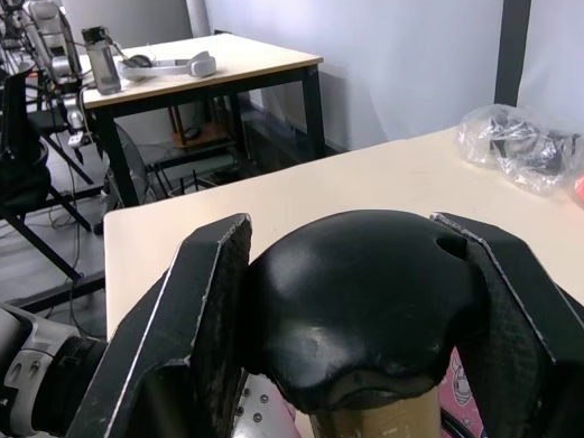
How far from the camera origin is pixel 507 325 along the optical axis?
6.6 centimetres

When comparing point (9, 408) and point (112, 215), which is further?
point (112, 215)

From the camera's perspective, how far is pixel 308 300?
0.231 feet

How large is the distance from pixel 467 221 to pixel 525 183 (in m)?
0.677

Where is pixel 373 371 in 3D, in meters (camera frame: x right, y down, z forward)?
(0.012, 0.022, 0.064)

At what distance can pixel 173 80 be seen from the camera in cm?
148.3

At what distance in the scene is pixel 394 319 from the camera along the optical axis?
6.6 centimetres

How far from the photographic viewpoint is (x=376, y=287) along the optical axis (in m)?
0.069

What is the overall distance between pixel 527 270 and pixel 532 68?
106.0cm

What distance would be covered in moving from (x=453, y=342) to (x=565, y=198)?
26.94 inches

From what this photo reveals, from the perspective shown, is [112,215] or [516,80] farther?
[516,80]

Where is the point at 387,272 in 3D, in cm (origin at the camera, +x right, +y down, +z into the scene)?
(1.5, 0.9, 7.1)

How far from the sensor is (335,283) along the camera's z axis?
0.232 feet

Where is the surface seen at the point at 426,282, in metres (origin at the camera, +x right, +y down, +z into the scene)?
(0.021, 0.010, 0.070)

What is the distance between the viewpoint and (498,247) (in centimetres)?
7.3

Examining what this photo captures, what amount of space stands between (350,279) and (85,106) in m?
1.490

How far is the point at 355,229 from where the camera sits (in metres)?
0.081

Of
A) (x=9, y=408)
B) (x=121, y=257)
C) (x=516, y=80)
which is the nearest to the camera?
(x=9, y=408)

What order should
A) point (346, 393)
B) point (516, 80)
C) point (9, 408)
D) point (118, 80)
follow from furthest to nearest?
point (118, 80)
point (516, 80)
point (9, 408)
point (346, 393)

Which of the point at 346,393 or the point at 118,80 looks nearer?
the point at 346,393

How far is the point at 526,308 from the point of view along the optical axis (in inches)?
2.46

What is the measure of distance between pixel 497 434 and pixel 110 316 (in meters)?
0.532
